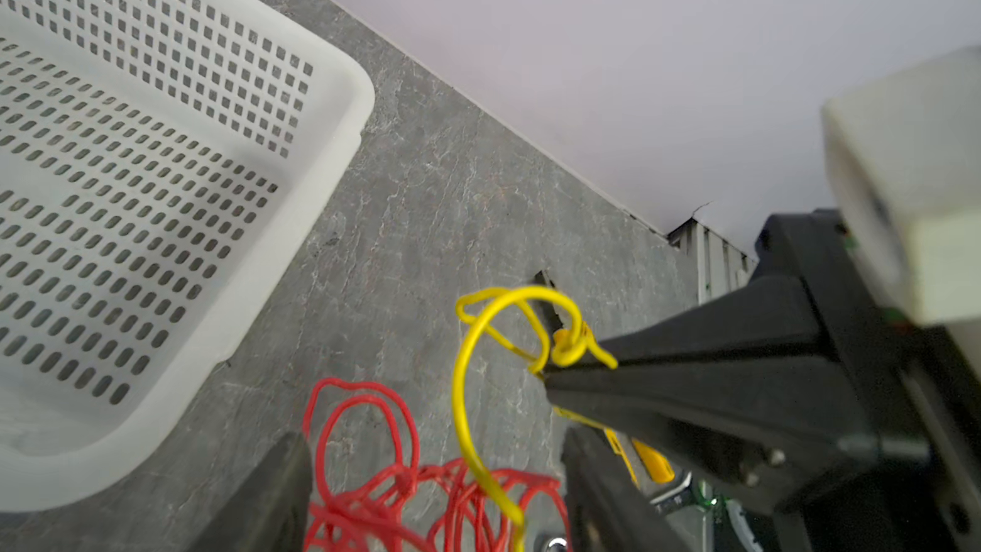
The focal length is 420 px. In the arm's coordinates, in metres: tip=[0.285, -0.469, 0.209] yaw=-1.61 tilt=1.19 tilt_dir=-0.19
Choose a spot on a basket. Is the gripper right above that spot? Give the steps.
Basket: at (88, 140)
Going straight down, the gripper lands at: (303, 538)
Error right in the picture ≈ -0.187 m
Error up in the picture ≈ 0.205 m
Picture right, in the arm's axes = (cos(yaw), sin(yaw)) = (cos(-1.61), sin(-1.61)) = (-0.039, -0.999)
Picture up, in the arm's axes = (-sin(yaw), cos(yaw)) = (0.999, -0.039)
Move = error right × picture right + error up × picture up = -0.187 × (-0.039, -0.999) + 0.205 × (0.999, -0.039) = (0.212, 0.179) m
Goal = tip + move = (0.285, -0.469) + (0.212, 0.179) = (0.497, -0.290) m
Distance to move = √(0.212² + 0.179²) = 0.277 m
Lined up (within 0.02 m)? 0.277 ≥ 0.02, so no
